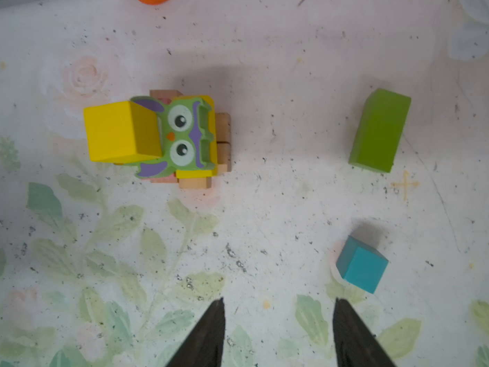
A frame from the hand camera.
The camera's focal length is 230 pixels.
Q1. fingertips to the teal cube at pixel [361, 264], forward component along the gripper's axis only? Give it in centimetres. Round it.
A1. 8 centimetres

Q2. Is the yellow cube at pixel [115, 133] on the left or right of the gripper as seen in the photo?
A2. left

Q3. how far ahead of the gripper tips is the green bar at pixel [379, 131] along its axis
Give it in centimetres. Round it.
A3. 12 centimetres

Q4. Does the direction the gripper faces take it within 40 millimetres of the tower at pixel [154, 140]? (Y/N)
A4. N

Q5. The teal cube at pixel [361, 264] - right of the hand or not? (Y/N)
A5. Y

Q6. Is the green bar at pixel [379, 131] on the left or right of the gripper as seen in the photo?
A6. right

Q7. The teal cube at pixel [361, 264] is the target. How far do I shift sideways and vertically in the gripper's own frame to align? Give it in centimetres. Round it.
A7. 7 centimetres right / 6 centimetres down

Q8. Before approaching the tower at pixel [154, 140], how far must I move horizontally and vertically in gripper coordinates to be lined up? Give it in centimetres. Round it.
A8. 8 centimetres left / 4 centimetres up

